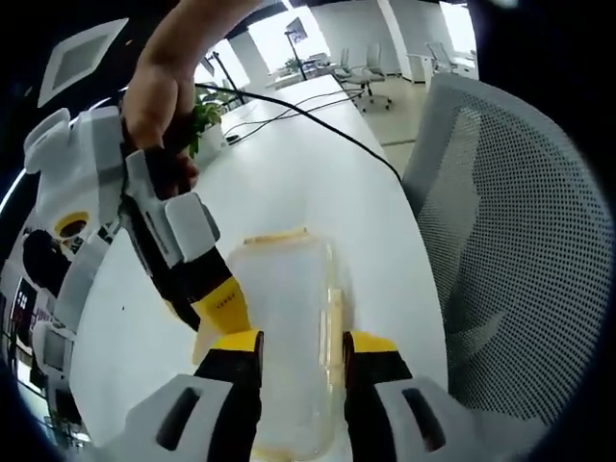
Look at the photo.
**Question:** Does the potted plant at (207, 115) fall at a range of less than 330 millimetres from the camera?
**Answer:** no

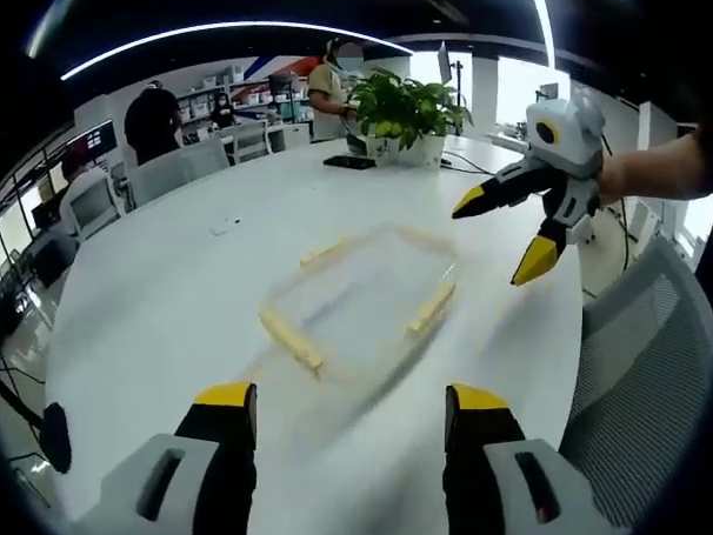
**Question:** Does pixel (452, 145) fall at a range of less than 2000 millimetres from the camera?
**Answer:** yes

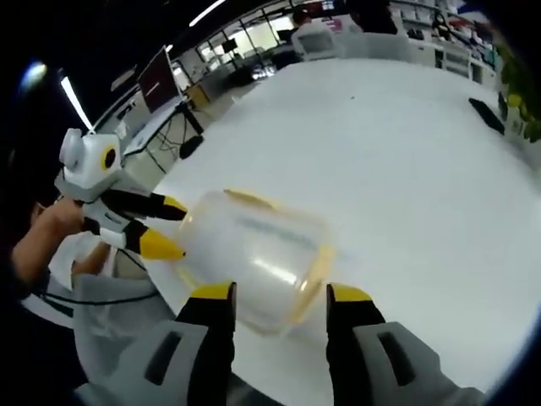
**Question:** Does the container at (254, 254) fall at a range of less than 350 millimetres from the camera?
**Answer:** yes

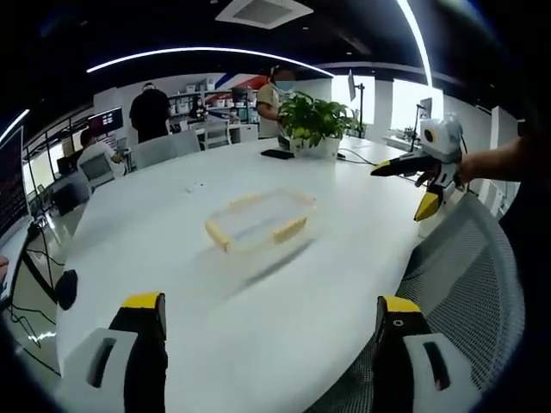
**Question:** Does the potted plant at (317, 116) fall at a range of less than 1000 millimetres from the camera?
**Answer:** yes

